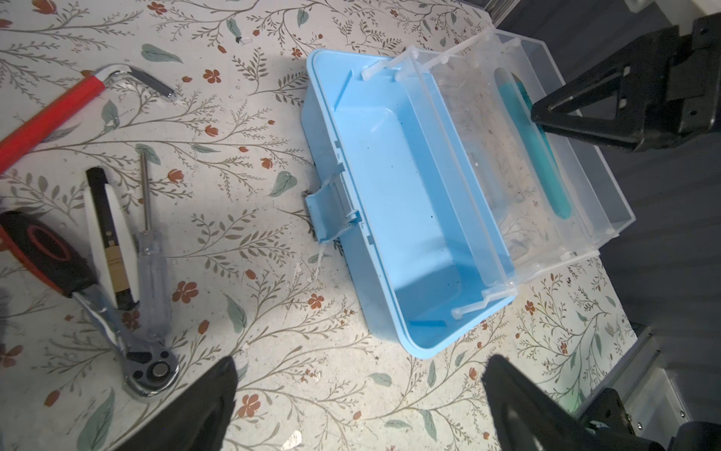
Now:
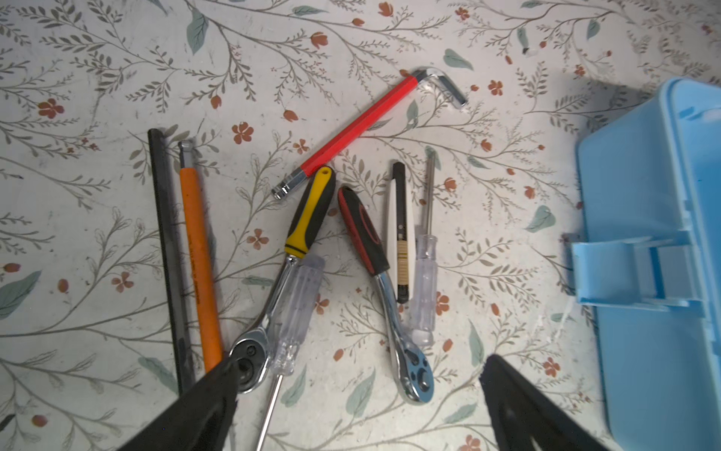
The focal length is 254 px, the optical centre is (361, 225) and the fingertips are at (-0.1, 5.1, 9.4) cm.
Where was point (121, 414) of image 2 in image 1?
out of view
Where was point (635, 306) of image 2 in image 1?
[339, 229]
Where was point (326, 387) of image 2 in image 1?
[41, 441]
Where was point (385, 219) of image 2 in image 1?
[87, 231]
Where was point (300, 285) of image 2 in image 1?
out of view
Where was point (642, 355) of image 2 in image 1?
[359, 262]
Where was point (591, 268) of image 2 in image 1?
[321, 211]
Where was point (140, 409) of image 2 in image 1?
out of view
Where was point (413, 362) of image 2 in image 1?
[142, 361]
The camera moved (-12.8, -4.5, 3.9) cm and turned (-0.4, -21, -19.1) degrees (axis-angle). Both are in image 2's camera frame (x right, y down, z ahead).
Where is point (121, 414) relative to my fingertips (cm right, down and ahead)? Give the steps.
Match in image 1: out of view, so can't triangulate
Depth by eye ≈ 15.3 cm
Right of the camera ≈ -14.6 cm
Down from the camera ≈ 10.7 cm
Offset = (right, down, depth) − fingertips = (-14.6, 10.7, 15.3) − (-0.1, 5.1, 9.4) = (-14.5, 5.6, 5.9) cm
Between the fingers? no
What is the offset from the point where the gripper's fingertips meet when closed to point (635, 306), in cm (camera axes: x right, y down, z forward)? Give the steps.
Match in image 1: (339, 229)
Lens distortion: small
Corrected for the turn = (339, 229) rotated by (0.4, 21, 19.1) degrees = (432, 236)
Shift in x = 432 − 635 = -203 px
Pixels from centre = 432 − 361 = 71 px
Depth = (focal length × move right − pixels from centre × move ahead) ÷ shift = (254 × (-12.8) − 71 × 3.9) ÷ (-203) = (-3251.2 − 276.9) ÷ (-203) = -3528.1 ÷ (-203) = 17.4 cm
Right of the camera ≈ 18.9 cm
Down from the camera ≈ 5.2 cm
Offset = (right, down, depth) − fingertips = (18.9, 5.2, 17.4) − (-0.1, 5.1, 9.4) = (19.0, 0.1, 8.0) cm
Between the fingers? no
